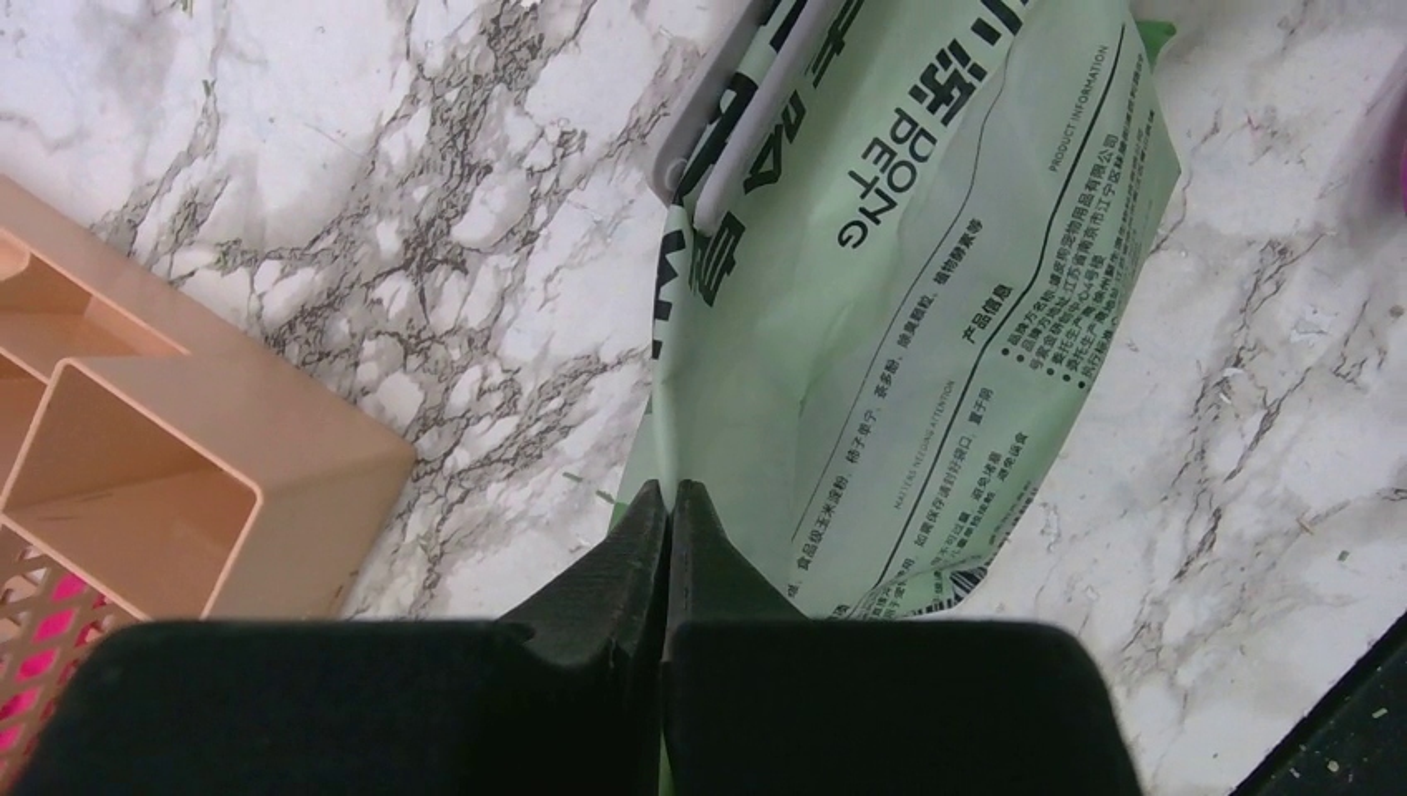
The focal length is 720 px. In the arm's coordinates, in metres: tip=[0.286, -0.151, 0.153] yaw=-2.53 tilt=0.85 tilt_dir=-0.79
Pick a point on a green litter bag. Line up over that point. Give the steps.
Green litter bag: at (901, 274)
Where the gripper would land: (753, 440)
Error right in the image ≈ 0.049 m
Error up in the image ≈ 0.050 m
Image right, in the arm's axes = (cos(yaw), sin(yaw)) = (cos(-2.53), sin(-2.53)) = (-0.819, -0.574)
Image up, in the arm's axes = (-sin(yaw), cos(yaw)) = (0.574, -0.819)
Move = error right * image right + error up * image up = 0.049 * (-0.819, -0.574) + 0.050 * (0.574, -0.819) = (-0.011, -0.069) m
New position = tip + move = (0.286, -0.151) + (-0.011, -0.069) = (0.275, -0.220) m
Length of the move = sqrt((-0.011)^2 + (-0.069)^2) = 0.070 m
Lined up already (within 0.02 m)? 0.070 >= 0.02, so no
